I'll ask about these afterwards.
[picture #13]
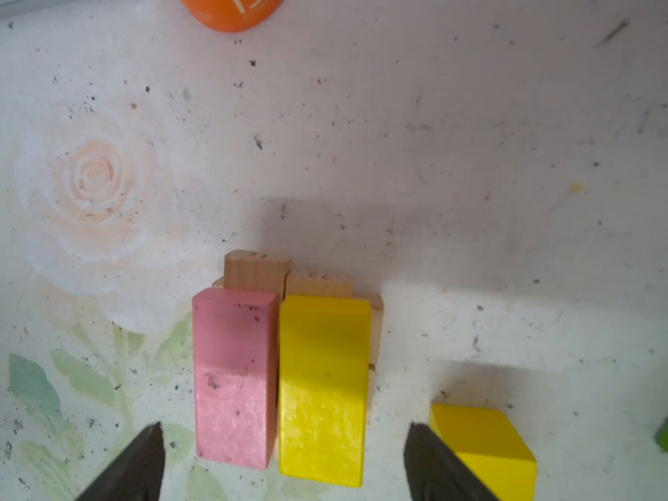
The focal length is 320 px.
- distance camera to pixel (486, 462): 4.9 inches
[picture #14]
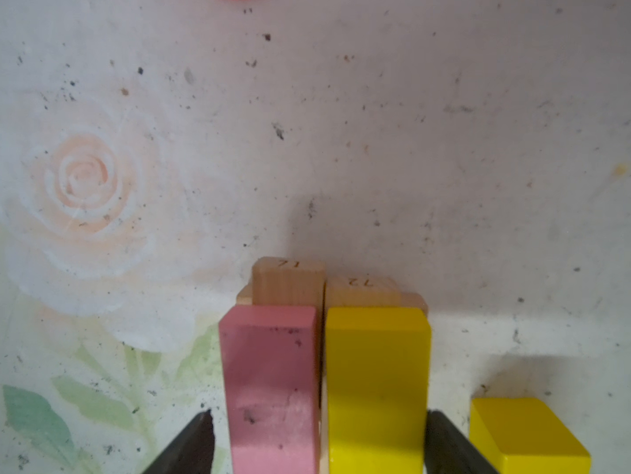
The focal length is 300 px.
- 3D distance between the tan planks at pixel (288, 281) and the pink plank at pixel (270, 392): 1.3 inches
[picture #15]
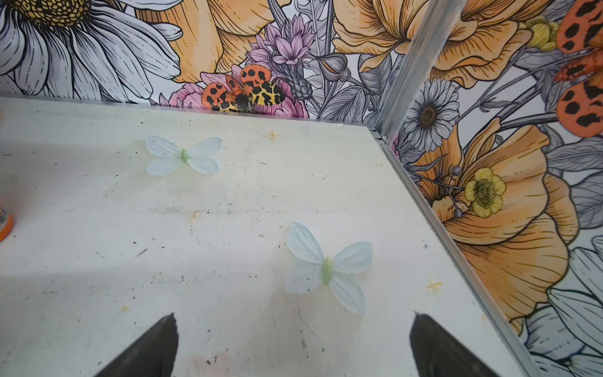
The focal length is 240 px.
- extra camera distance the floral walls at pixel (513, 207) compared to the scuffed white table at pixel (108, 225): 2.9 inches
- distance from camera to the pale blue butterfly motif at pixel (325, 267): 10.2 inches
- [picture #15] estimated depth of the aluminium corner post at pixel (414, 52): 17.4 inches
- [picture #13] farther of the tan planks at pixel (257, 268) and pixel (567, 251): pixel (567, 251)
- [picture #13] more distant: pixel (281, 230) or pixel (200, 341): pixel (281, 230)
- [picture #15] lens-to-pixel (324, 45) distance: 16.6 inches
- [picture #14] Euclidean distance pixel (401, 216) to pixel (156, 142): 4.1 inches
